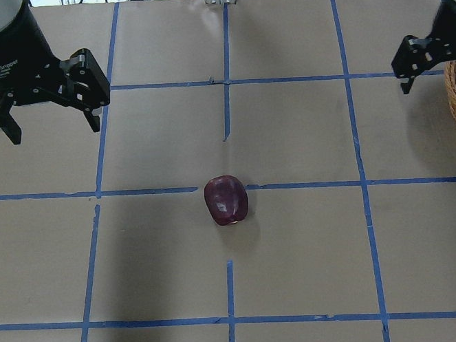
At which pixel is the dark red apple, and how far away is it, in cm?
(225, 197), 80.2 cm
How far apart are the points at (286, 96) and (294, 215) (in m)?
0.251
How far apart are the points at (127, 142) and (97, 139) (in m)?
0.060
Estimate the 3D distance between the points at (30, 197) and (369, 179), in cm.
62.8
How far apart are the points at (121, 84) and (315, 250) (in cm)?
51.6
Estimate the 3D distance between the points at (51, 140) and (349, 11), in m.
0.685
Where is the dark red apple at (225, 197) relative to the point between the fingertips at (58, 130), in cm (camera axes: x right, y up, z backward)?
19.7, -7.7, -25.0
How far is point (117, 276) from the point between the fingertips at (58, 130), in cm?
34.9
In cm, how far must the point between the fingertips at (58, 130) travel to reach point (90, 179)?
36.3
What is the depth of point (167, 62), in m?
1.009
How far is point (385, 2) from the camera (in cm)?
104.4
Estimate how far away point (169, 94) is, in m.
0.977
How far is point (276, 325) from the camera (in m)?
0.776
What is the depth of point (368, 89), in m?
0.952
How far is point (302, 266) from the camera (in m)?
0.817
